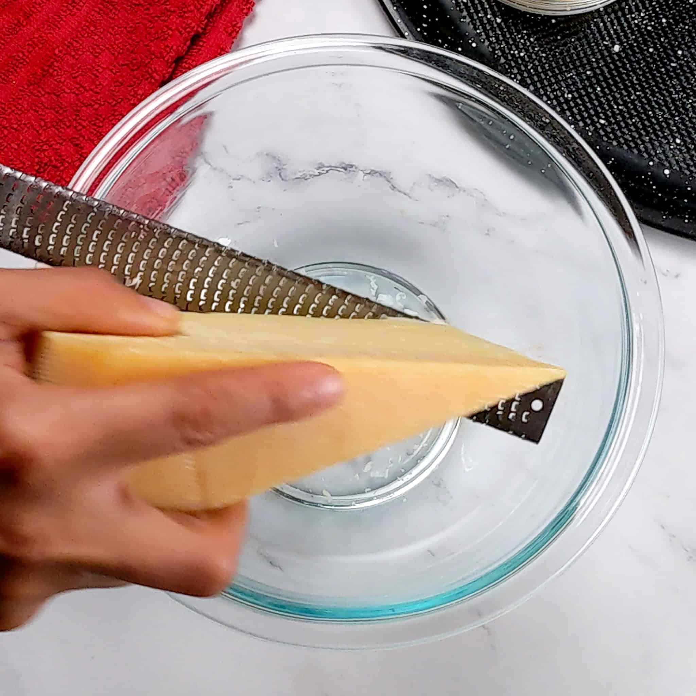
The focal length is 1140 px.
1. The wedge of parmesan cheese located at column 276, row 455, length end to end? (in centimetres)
About 17.1 cm
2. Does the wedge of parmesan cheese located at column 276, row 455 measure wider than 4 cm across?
Yes
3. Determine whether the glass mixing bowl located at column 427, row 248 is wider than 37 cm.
No
